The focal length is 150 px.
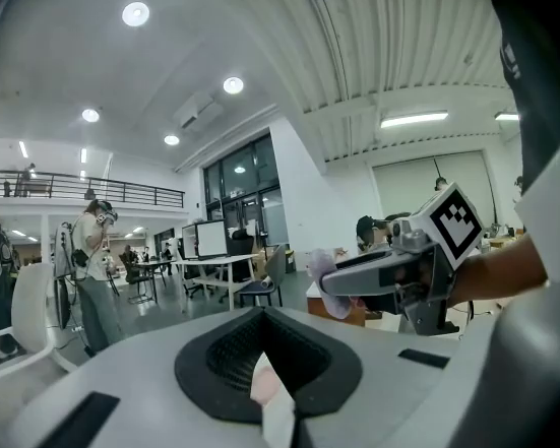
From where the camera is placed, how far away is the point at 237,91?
3296 mm

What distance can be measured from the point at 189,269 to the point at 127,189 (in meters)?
4.261

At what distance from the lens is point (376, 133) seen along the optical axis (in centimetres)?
216.8

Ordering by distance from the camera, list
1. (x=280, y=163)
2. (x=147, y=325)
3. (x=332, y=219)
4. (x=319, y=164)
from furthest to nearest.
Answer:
(x=280, y=163) > (x=332, y=219) > (x=319, y=164) > (x=147, y=325)

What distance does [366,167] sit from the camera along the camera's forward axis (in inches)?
133.87

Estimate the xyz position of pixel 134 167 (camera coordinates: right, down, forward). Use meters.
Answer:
(-5.151, -2.180, 3.955)

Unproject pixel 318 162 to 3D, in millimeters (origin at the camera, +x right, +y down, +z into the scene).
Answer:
(824, -1302, 3117)

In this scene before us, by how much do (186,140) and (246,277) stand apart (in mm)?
5699

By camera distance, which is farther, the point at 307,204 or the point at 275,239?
the point at 275,239

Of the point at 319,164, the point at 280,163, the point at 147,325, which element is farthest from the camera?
the point at 280,163

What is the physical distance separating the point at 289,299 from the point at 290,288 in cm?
47.4

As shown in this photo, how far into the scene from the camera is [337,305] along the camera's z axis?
6.69 inches

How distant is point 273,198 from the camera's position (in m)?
4.628

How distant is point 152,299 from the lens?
2.137m

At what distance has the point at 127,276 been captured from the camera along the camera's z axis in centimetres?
210.2

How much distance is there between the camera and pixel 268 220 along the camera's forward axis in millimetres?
4673

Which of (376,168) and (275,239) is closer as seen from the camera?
(376,168)

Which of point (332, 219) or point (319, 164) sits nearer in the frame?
point (319, 164)

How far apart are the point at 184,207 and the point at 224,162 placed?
2555 mm

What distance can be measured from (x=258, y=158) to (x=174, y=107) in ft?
10.559

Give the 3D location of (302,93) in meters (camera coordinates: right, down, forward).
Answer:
(0.314, -1.602, 1.594)

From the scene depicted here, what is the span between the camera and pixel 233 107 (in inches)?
158.98

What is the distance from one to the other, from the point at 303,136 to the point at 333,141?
40.33 inches
